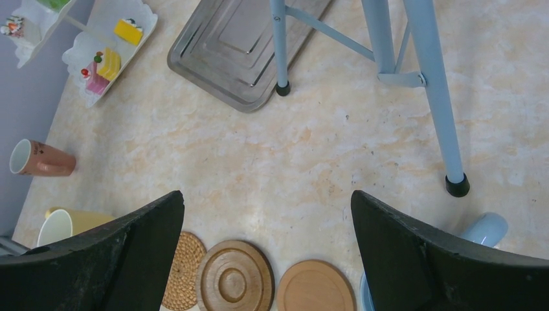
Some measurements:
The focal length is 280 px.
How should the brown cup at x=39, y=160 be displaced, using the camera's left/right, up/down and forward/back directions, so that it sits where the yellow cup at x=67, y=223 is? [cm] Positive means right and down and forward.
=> (14.0, 9.2, -11.5)
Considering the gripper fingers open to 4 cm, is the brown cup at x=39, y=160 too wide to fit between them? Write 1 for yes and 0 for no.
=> 1
